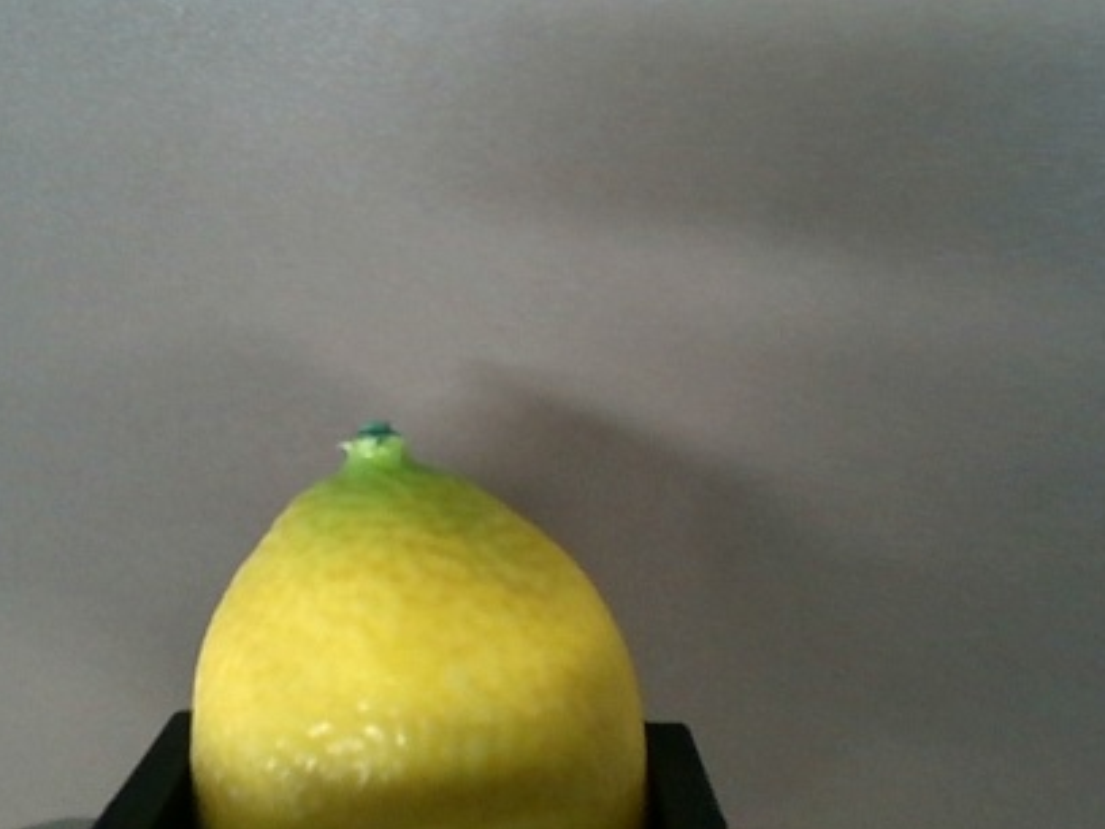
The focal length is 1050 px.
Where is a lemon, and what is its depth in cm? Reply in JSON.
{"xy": [418, 713], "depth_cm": 12.3}
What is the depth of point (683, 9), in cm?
16.7
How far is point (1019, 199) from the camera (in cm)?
16.9
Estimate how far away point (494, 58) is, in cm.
17.3
